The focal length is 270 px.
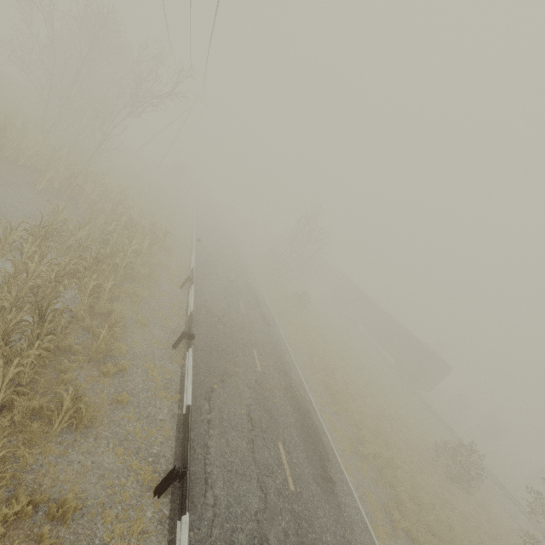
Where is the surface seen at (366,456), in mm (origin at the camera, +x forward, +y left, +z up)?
(13562, -4683, -9133)

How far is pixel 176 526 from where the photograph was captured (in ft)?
18.5

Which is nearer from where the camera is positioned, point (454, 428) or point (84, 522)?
point (84, 522)

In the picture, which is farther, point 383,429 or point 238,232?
point 238,232

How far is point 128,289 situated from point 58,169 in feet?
36.1

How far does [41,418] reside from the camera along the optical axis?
5762mm

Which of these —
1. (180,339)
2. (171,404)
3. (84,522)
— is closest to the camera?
(84,522)

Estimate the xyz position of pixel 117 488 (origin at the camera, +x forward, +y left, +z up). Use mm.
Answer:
(5637, 3197, -4465)

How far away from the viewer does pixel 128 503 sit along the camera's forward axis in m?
5.54

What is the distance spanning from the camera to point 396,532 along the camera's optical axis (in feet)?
33.8

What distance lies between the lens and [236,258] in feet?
92.3

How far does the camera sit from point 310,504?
8273 mm

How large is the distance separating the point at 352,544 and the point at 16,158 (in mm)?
22822

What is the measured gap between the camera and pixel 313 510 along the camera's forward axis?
818 centimetres

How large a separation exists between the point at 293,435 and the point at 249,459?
2825 millimetres

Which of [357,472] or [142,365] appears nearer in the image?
[142,365]

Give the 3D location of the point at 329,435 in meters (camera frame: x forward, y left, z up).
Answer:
(12.46, -2.59, -7.46)

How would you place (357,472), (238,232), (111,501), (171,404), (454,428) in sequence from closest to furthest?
(111,501) → (171,404) → (357,472) → (454,428) → (238,232)

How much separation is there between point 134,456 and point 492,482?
1190 inches

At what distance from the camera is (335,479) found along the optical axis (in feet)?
33.1

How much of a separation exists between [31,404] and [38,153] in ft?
55.5
